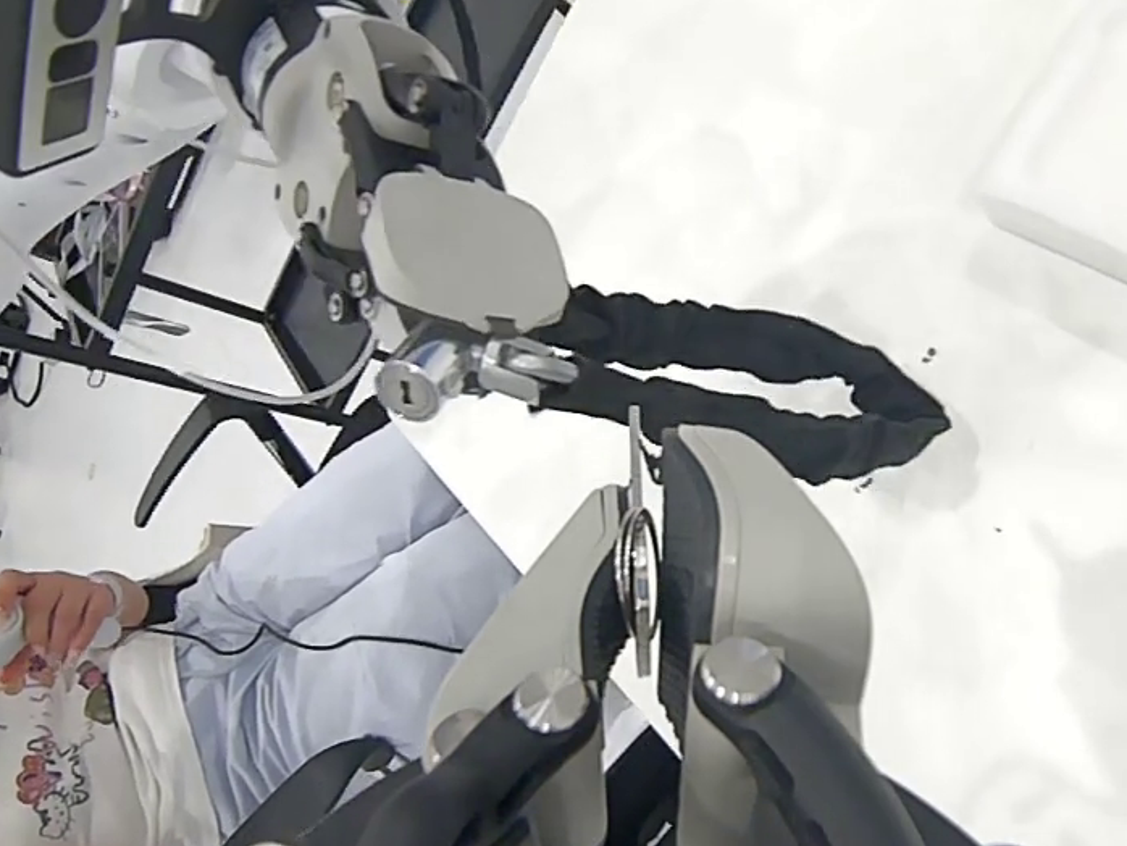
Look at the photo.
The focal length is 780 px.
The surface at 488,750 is 14 inches above the tabletop.
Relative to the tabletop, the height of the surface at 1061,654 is 0 inches.
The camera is 17 inches above the tabletop.
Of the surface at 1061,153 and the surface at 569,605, the surface at 569,605 is higher.
